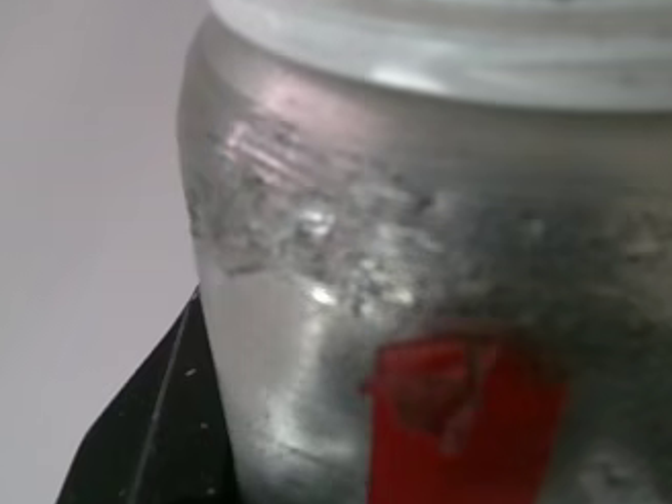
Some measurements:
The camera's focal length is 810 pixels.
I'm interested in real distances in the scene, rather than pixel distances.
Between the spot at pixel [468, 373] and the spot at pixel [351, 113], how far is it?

distance from the spot at pixel [351, 113] to the spot at pixel [468, 373] is roughly 1.9 cm

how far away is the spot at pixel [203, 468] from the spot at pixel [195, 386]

In the real scene, the spot at pixel [195, 386] and the spot at pixel [203, 468] are separated by 0.9 cm, point to point.

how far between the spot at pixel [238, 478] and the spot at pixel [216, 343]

Going straight from the spot at pixel [238, 478] to the spot at pixel [216, 343] covers 1.1 cm.

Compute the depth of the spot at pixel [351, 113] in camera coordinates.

The spot at pixel [351, 113] sits 5.4 cm from the camera.

